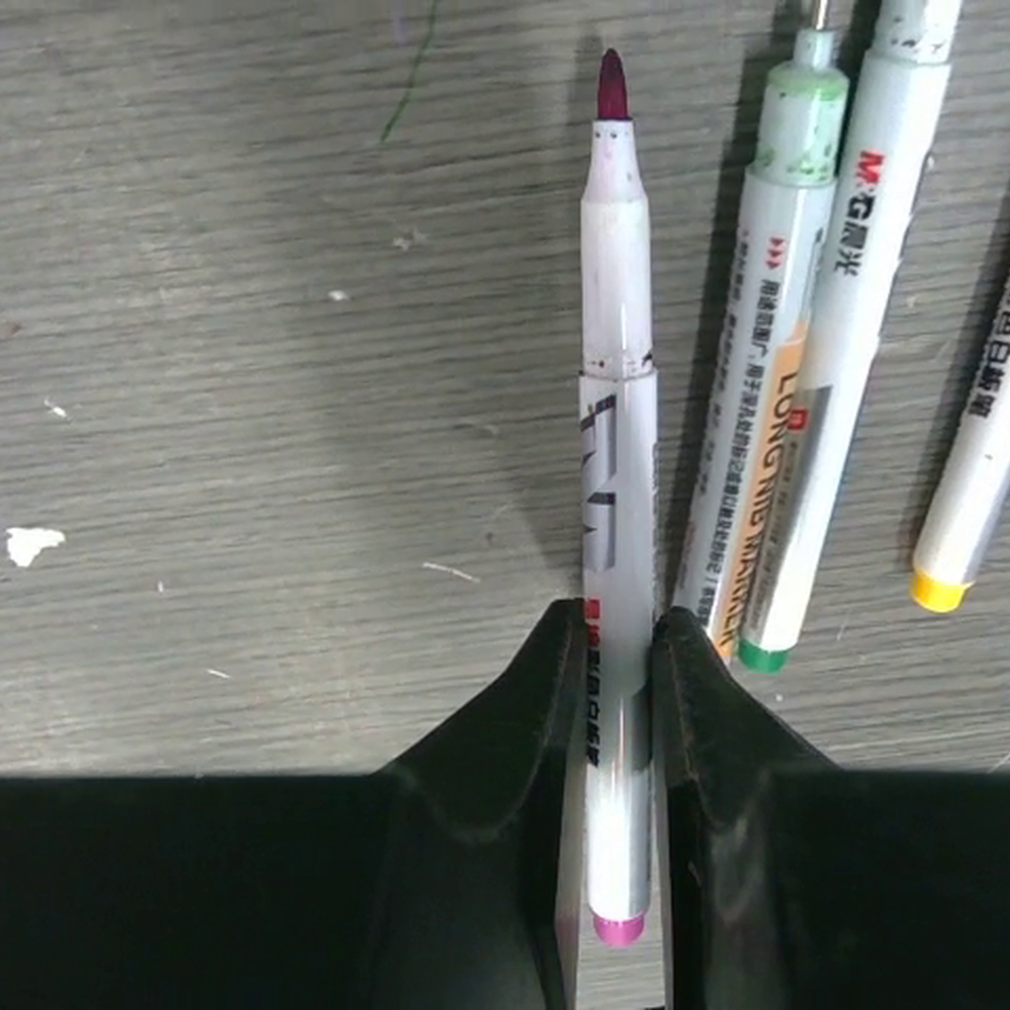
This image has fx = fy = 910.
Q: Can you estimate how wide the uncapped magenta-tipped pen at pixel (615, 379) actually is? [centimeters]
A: 1.0 centimeters.
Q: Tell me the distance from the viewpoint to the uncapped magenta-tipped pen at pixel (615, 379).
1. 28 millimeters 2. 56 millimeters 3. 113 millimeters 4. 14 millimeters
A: 3.
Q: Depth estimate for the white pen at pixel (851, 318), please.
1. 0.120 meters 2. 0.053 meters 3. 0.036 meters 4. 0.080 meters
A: 1.
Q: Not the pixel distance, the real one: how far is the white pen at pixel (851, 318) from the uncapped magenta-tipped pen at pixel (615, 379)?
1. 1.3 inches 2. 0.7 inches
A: 1.
